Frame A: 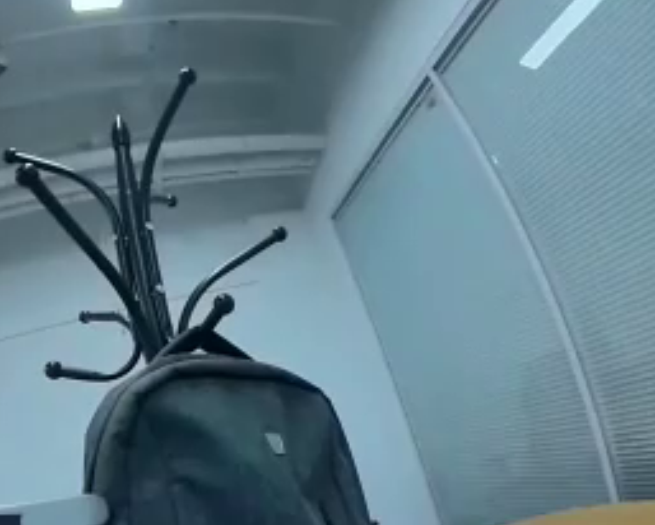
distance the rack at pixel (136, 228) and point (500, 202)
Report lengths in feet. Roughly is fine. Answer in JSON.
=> {"value_ft": 4}
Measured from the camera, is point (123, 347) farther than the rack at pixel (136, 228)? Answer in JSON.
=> {"value": true}
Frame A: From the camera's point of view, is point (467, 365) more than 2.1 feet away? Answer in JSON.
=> {"value": true}
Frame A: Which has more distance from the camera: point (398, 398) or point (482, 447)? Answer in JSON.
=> {"value": "point (398, 398)"}
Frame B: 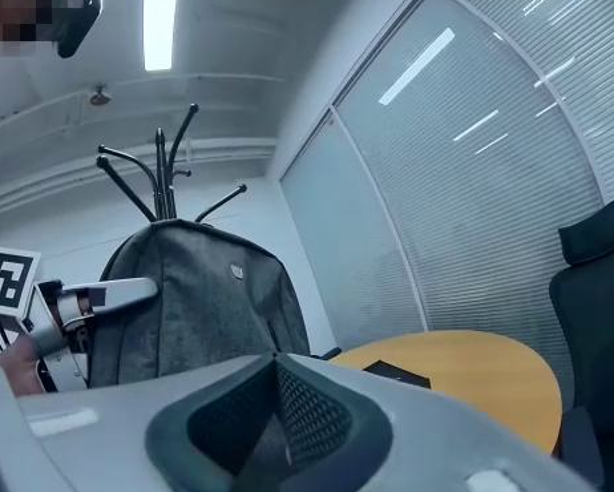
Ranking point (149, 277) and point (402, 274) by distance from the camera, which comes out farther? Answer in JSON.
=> {"value": "point (402, 274)"}
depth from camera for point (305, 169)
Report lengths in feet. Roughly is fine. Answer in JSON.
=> {"value_ft": 6}
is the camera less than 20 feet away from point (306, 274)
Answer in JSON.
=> {"value": true}
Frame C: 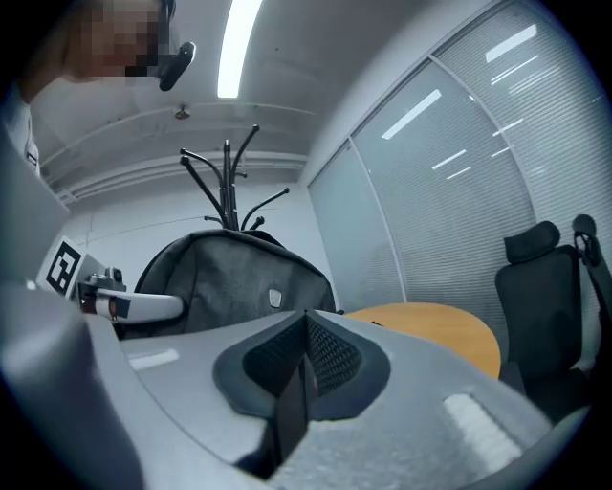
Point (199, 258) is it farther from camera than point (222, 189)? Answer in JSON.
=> {"value": false}
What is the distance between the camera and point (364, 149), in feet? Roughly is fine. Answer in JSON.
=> {"value_ft": 4}
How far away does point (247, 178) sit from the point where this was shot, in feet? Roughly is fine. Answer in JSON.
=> {"value_ft": 7}
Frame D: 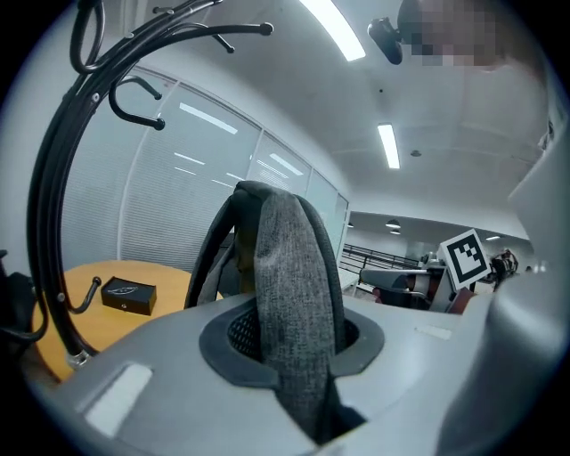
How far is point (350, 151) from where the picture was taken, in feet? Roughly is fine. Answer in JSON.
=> {"value_ft": 9}
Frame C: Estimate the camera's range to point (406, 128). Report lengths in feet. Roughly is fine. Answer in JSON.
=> {"value_ft": 3}
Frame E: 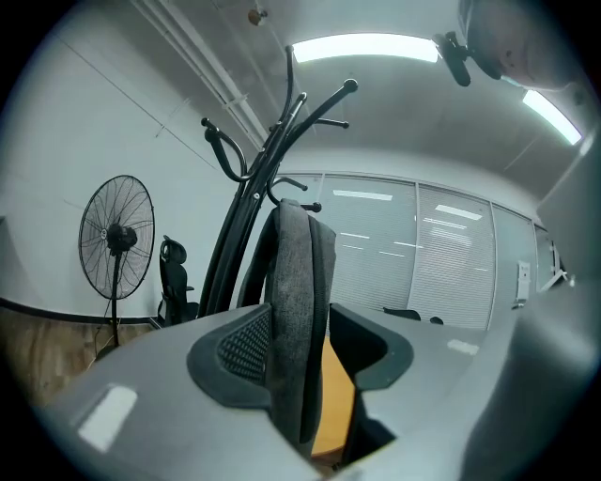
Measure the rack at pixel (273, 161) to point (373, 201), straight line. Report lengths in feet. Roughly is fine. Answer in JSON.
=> {"value_ft": 5}
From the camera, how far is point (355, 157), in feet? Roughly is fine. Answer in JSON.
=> {"value_ft": 5}
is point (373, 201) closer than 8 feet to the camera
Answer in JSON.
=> {"value": true}
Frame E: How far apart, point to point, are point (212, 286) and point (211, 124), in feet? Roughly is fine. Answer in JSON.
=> {"value_ft": 1}
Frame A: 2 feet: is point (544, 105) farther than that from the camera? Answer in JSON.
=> {"value": true}
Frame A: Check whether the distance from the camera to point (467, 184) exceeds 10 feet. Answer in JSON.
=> {"value": false}
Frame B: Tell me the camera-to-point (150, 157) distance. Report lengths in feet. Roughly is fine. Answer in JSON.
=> {"value_ft": 5}
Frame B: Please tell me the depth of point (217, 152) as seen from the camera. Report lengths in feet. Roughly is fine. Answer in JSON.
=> {"value_ft": 6}
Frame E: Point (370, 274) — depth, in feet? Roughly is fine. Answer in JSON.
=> {"value_ft": 4}
